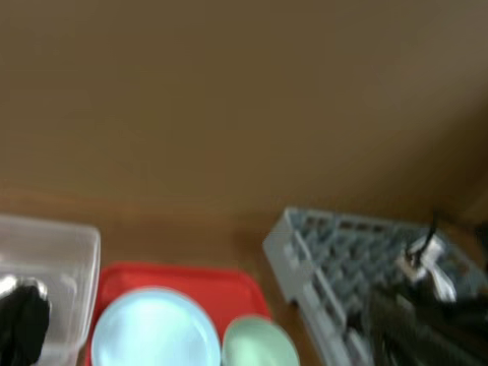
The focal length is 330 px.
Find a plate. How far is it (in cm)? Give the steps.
Position in the image: (155, 330)
Endpoints: (97, 326), (214, 326)
Size in pixels = 214 - 97 = 117 px
Physical size ≈ 17.4 cm
Depth = focal length × physical size / size in pixels = 330 × 17.4 / 117 = 49.1 cm
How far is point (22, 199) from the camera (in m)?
0.63
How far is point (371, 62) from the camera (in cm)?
61.1
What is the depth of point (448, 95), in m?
0.69
